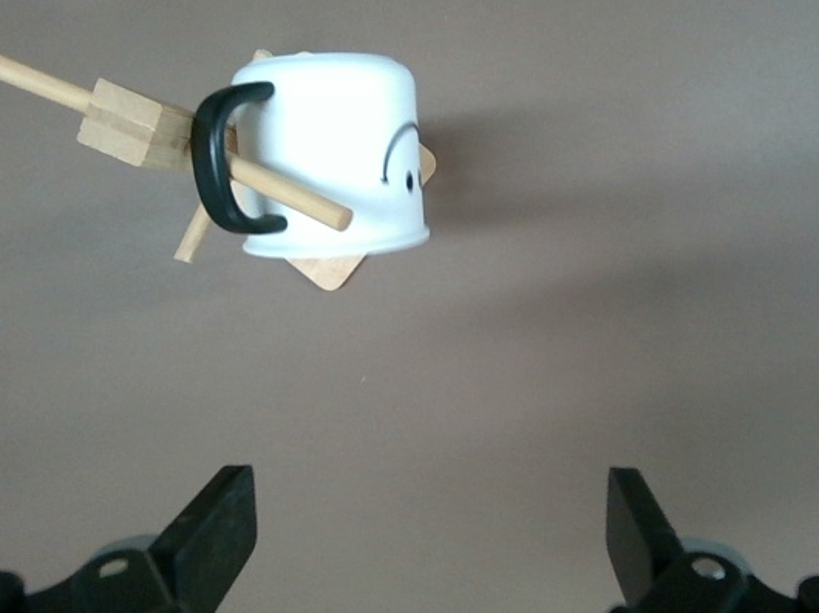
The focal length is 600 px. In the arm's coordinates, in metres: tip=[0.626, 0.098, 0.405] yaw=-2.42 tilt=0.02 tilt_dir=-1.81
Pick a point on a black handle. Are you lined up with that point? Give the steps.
Black handle: pixel (209, 159)
Where the gripper would land: (453, 305)
Offset right in the picture ≈ -0.088 m
Offset up in the picture ≈ 0.103 m
Picture right, in the arm's axes = (cos(yaw), sin(yaw)) = (cos(-2.42), sin(-2.42)) = (-0.751, -0.661)
Picture up, in the arm's axes = (-sin(yaw), cos(yaw)) = (0.661, -0.751)
Move = offset right × picture right + offset up × picture up = -0.088 × (-0.751, -0.661) + 0.103 × (0.661, -0.751) = (0.134, -0.019) m
New position = tip + move = (0.626, 0.098) + (0.134, -0.019) = (0.760, 0.079) m
Length of the move = √(0.134² + (-0.019)²) = 0.135 m
Lined up (within 0.02 m)? 0.135 ≥ 0.02, so no
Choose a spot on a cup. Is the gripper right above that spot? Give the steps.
Cup: pixel (326, 119)
Where the gripper would land: (453, 305)
Offset right in the picture ≈ -0.046 m
Offset up in the picture ≈ 0.120 m
Picture right, in the arm's axes = (cos(yaw), sin(yaw)) = (cos(-2.42), sin(-2.42)) = (-0.751, -0.661)
Picture up, in the arm's axes = (-sin(yaw), cos(yaw)) = (0.661, -0.751)
Move = offset right × picture right + offset up × picture up = -0.046 × (-0.751, -0.661) + 0.120 × (0.661, -0.751) = (0.114, -0.060) m
New position = tip + move = (0.626, 0.098) + (0.114, -0.060) = (0.740, 0.038) m
Length of the move = √(0.114² + (-0.060)²) = 0.129 m
Lined up (within 0.02 m)? 0.129 ≥ 0.02, so no
